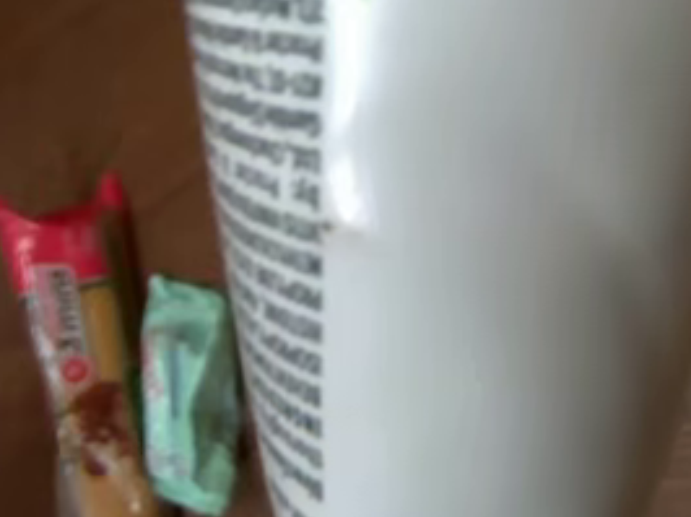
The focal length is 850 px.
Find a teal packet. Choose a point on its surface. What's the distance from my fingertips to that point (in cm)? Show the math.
Where the fingertips would meet: at (445, 501), depth ≈ 9.5 cm
Teal packet: at (190, 403), depth ≈ 46.3 cm
Forward = object depth - fingertip depth = 46.3 - 9.5 = 36.8 cm
Right of the fingertips ≈ -14.1 cm
Down from the fingertips ≈ 8.2 cm
Total distance = √(forward² + right² + down²) = √(36.8² + (-14.1)² + 8.2²) = 40.3 cm
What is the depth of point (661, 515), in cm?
34.3
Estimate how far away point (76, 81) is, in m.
0.566
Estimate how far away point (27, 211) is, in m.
0.610
